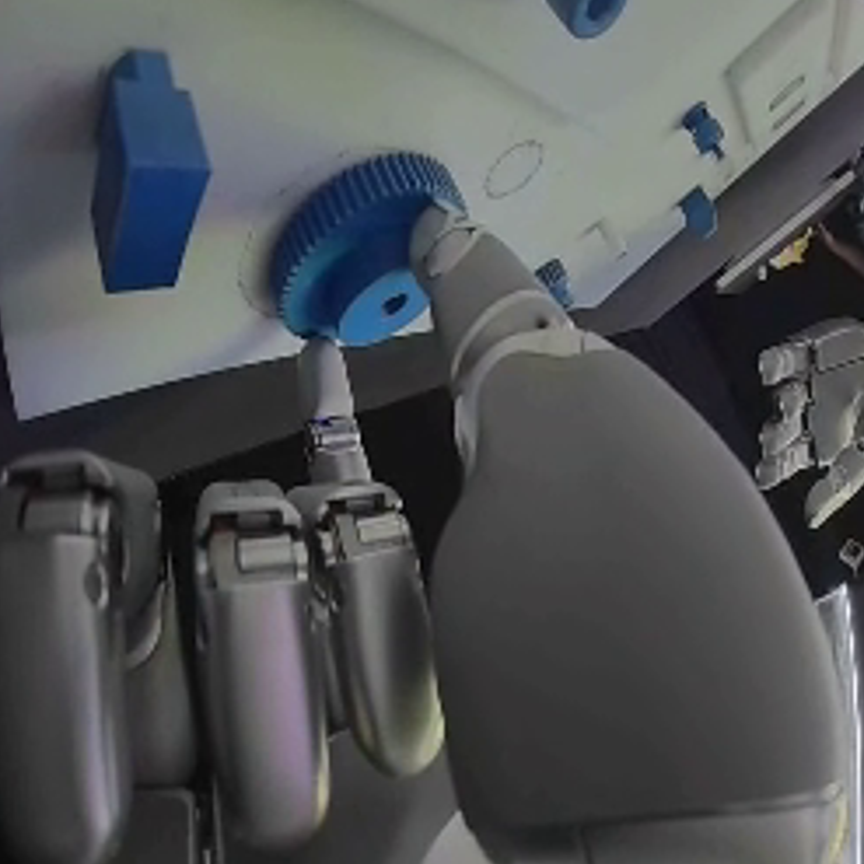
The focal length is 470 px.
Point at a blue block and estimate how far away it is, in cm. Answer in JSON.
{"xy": [155, 169], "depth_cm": 4.9}
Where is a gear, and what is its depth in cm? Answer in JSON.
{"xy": [362, 243], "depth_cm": 11.9}
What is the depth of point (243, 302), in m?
0.127
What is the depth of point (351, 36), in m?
0.075
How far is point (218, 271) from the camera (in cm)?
10.9
